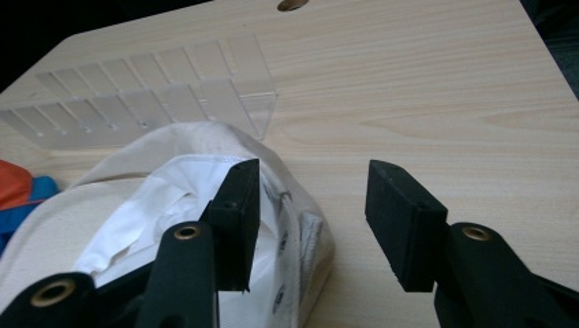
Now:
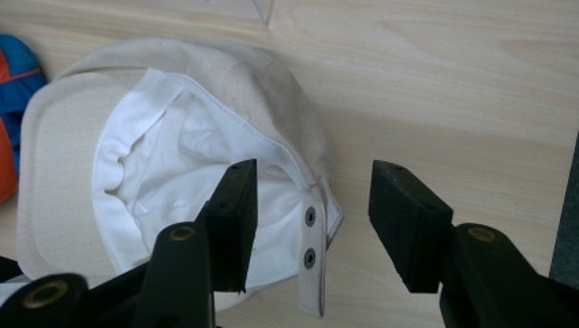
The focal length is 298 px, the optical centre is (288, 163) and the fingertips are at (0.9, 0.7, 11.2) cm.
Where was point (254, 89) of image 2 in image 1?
[229, 133]
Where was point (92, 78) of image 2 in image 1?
[94, 188]
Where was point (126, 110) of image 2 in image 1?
[118, 220]
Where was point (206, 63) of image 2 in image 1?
[190, 127]
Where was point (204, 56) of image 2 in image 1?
[186, 124]
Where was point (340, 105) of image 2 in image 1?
[336, 193]
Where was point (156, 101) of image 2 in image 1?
[148, 211]
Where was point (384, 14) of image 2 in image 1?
[365, 117]
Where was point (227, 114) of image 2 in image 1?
[210, 161]
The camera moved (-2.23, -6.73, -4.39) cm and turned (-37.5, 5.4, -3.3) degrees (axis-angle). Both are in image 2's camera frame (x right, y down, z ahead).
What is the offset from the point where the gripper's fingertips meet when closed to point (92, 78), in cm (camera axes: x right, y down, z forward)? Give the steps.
In image 1: (94, 188)
Lens distortion: small
Without the rotation = (94, 188) rotated by (37.5, -5.4, 3.3) degrees = (8, -53)
Disparity in y = -53 − 78 = -131 px
Pixels from centre = -53 − 163 = -216 px
Depth = (focal length × move down − pixels from centre × move ahead) / disparity = (298 × (-6.73) − (-216) × (-4.39)) / (-131) = (-2005.54 − 948.24) / (-131) = -2953.78 / (-131) = 22.5 cm
Right of the camera ≈ -15.0 cm
Down from the camera ≈ -6.5 cm
Offset = (right, down, depth) − fingertips = (-15.0, -6.5, 22.5) − (0.9, 0.7, 11.2) = (-15.9, -7.2, 11.3) cm
Between the fingers? no
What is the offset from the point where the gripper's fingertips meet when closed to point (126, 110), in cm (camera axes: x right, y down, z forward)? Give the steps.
In image 1: (118, 220)
Lens distortion: small
Without the rotation = (118, 220) rotated by (37.5, -5.4, 3.3) degrees = (58, -4)
Disparity in y = -4 − 110 = -114 px
Pixels from centre = -4 − 163 = -167 px
Depth = (focal length × move down − pixels from centre × move ahead) / disparity = (298 × (-6.73) − (-167) × (-4.39)) / (-114) = (-2005.54 − 733.13) / (-114) = -2738.67 / (-114) = 24.0 cm
Right of the camera ≈ -13.2 cm
Down from the camera ≈ -4.4 cm
Offset = (right, down, depth) − fingertips = (-13.2, -4.4, 24.0) − (0.9, 0.7, 11.2) = (-14.1, -5.1, 12.8) cm
Between the fingers? no
